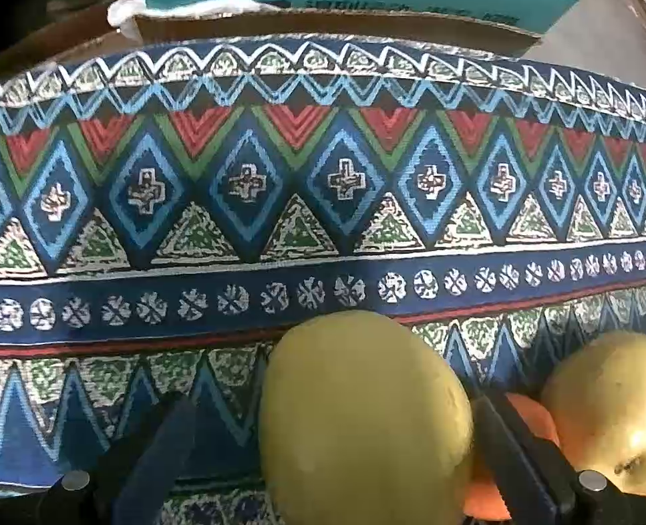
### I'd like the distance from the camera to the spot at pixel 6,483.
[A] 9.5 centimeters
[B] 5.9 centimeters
[A]

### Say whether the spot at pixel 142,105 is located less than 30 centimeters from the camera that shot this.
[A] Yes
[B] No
[A]

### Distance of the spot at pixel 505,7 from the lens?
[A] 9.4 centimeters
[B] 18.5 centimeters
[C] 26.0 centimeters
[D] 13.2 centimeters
[C]

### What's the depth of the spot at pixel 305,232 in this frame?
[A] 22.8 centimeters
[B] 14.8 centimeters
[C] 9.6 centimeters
[B]

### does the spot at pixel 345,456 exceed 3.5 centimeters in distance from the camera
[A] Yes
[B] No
[A]

